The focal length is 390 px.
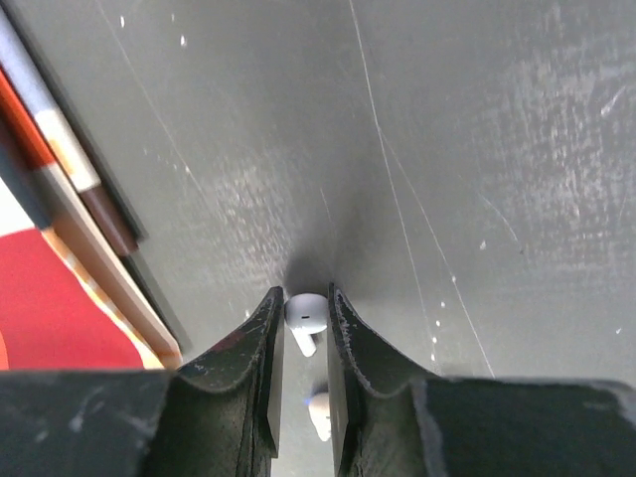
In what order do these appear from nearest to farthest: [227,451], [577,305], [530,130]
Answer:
[227,451] < [530,130] < [577,305]

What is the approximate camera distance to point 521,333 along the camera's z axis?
142 mm

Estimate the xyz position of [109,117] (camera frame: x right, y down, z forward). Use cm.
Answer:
(-7.5, -4.5, 14.0)

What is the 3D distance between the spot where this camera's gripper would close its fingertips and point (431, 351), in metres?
0.054

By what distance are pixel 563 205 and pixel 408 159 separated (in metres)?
0.049

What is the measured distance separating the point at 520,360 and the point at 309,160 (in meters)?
0.109

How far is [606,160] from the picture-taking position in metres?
0.110

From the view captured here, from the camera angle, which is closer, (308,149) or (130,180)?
(308,149)

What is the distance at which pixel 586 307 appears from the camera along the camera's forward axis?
131 mm

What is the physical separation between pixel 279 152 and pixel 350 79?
0.108 ft

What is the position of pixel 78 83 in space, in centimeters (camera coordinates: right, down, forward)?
(-8.5, -5.6, 13.6)

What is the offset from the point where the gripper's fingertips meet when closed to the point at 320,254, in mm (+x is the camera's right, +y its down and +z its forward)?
(5, -15, -3)

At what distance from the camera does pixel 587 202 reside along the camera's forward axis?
117 millimetres

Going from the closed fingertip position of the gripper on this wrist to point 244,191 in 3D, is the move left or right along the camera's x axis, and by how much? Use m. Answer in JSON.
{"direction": "left", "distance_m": 0.023}

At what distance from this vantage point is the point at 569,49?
101 millimetres

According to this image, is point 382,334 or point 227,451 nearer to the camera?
point 227,451

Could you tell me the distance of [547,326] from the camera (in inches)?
5.43

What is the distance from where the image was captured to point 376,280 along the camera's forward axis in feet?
0.476

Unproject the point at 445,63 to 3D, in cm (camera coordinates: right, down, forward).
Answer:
(3.6, -5.0, 10.9)

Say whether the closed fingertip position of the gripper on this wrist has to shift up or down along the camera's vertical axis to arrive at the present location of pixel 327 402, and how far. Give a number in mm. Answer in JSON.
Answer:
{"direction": "down", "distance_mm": 50}

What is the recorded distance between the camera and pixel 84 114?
5.55 inches

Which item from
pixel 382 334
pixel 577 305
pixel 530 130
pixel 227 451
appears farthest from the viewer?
pixel 382 334

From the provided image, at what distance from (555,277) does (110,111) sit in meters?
0.165

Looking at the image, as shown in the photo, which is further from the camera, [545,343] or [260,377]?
[545,343]

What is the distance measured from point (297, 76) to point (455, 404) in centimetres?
11.0

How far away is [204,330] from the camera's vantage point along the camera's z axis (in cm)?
17.7

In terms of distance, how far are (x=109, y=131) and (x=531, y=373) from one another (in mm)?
183
